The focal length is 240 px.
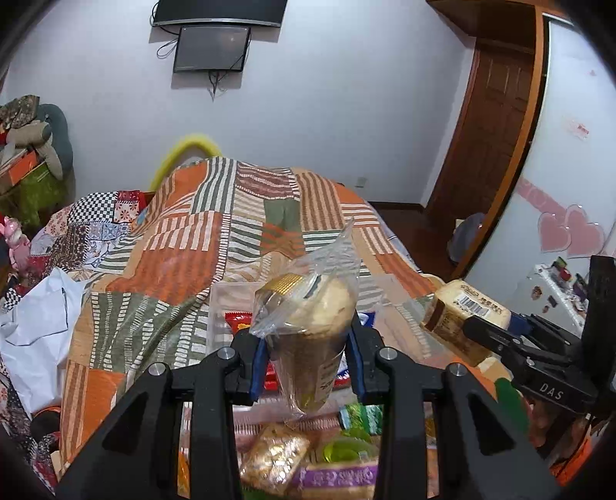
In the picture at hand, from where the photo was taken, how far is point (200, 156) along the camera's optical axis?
1238 mm

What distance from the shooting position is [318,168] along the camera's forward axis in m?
1.64

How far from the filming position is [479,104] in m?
1.36

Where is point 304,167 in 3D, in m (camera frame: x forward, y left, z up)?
(1.590, 0.027, 0.566)

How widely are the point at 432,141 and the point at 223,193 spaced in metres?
2.04

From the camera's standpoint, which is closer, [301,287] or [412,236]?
[301,287]

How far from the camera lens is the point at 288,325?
0.09 m

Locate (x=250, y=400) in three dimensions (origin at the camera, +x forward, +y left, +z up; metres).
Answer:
(0.064, 0.019, -0.049)

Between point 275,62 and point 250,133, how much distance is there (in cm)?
47.5

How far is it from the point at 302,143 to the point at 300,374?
156.4cm

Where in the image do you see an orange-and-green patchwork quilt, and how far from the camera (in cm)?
(215,239), 46.0 cm

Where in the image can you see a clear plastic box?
(221, 308)

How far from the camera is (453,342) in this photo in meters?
0.16

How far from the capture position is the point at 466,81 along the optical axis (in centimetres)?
138.7

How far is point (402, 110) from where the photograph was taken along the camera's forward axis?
1.52 metres

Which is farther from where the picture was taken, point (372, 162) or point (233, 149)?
point (372, 162)

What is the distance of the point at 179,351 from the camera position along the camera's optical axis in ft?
0.79

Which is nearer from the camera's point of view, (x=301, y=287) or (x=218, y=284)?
(x=301, y=287)

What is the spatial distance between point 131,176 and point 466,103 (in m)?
2.70
